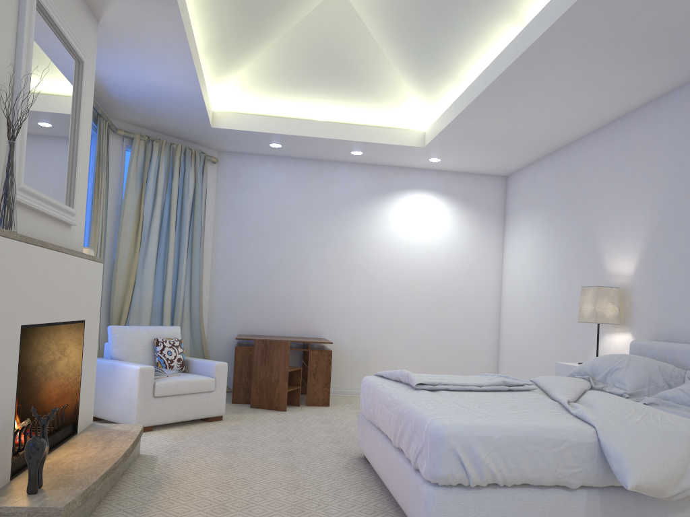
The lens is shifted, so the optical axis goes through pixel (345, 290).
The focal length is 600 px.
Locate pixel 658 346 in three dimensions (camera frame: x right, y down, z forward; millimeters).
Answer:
(1965, 350, 3738)

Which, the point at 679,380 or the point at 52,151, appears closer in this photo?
the point at 52,151

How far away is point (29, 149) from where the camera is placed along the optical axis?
8.38 ft

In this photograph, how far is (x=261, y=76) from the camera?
526 cm

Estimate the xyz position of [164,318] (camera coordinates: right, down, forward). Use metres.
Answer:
(-1.70, 0.26, 5.61)

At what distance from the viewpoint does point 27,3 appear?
2399mm

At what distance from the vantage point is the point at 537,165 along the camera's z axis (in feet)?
19.5

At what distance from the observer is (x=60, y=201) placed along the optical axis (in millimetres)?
2985

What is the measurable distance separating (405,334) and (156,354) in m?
2.84

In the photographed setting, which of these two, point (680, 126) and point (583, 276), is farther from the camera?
point (583, 276)

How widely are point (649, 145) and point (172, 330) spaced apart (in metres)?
3.84

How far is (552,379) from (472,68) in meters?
2.43

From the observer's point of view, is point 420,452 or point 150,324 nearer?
point 420,452

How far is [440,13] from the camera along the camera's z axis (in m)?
4.14

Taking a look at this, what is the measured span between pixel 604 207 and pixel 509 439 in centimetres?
315

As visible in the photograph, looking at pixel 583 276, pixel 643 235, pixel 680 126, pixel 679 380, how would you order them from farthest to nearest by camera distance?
pixel 583 276, pixel 643 235, pixel 680 126, pixel 679 380

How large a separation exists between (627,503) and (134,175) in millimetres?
4695

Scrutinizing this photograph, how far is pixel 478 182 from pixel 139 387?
430 centimetres

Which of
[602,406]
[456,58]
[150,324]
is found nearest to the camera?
[602,406]

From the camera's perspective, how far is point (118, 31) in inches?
141

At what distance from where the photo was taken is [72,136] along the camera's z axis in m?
3.10

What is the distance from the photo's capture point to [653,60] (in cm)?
358

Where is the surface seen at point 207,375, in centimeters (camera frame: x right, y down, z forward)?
(-107, 66, 461)
